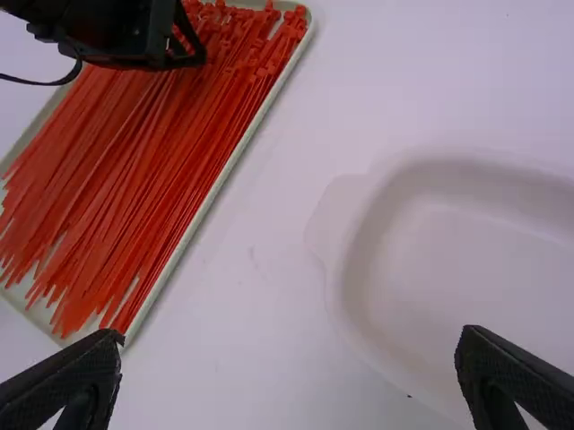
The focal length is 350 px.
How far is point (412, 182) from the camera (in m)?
0.233
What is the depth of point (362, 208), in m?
0.216
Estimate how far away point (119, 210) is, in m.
0.311
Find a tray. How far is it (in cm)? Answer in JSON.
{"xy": [40, 315], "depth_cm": 30.0}
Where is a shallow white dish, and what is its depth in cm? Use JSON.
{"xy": [435, 244], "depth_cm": 23.5}
